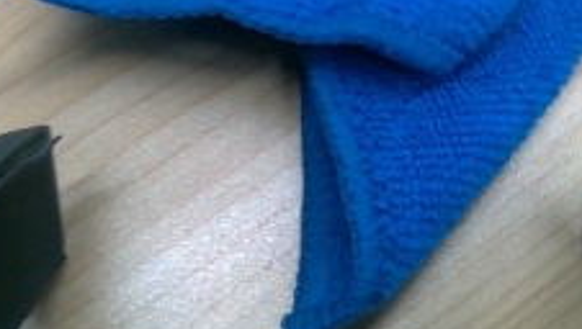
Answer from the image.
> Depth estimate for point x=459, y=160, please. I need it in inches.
4.1
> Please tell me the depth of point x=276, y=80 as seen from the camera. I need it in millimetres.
114
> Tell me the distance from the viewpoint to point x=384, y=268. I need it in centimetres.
9.6
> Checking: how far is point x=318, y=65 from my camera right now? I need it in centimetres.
10.9
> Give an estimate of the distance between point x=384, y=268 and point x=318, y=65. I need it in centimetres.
4.0
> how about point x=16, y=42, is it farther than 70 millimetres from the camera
yes
